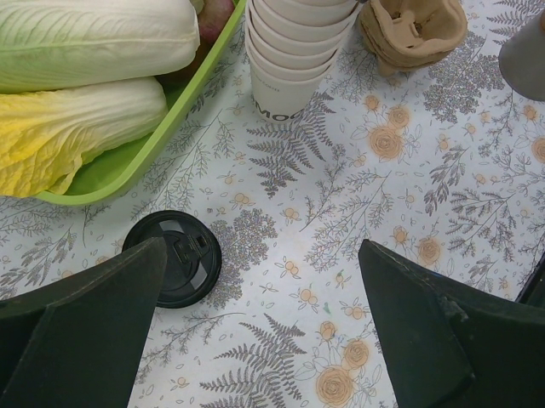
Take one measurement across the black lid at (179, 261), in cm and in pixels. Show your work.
Actual size ≈ 9.6 cm
Opposite edges: (151, 214), (202, 297)
Apparent size = √((202 − 151)² + (297 − 214)²) = 97 px
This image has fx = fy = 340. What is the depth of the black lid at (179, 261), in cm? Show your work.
Depth = focal length × actual size / apparent size = 340 × 9.6 / 97 = 33.6 cm
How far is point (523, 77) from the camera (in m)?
0.437
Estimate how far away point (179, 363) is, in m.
0.344
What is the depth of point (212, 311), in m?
0.358
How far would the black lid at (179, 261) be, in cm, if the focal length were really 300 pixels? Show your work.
Depth = focal length × actual size / apparent size = 300 × 9.6 / 97 = 29.7 cm
